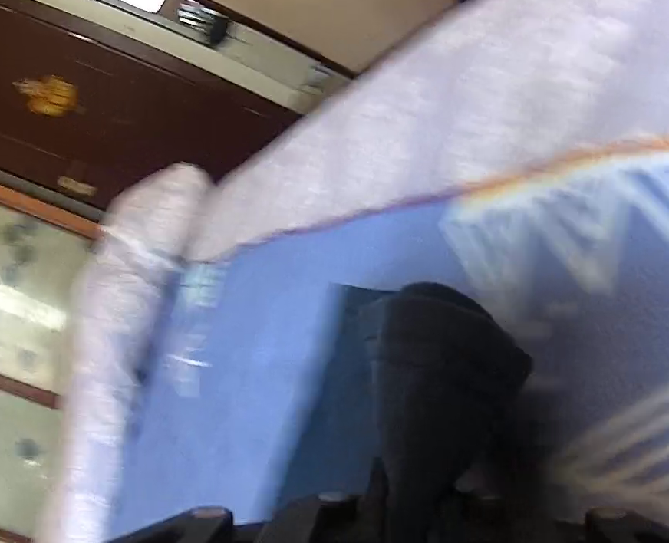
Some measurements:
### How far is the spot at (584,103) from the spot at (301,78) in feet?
9 ft

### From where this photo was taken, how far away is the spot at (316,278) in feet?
1 ft

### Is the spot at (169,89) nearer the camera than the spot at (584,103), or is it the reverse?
the spot at (584,103)

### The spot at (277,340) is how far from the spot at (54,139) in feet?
7 ft

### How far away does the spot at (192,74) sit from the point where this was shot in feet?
8 ft

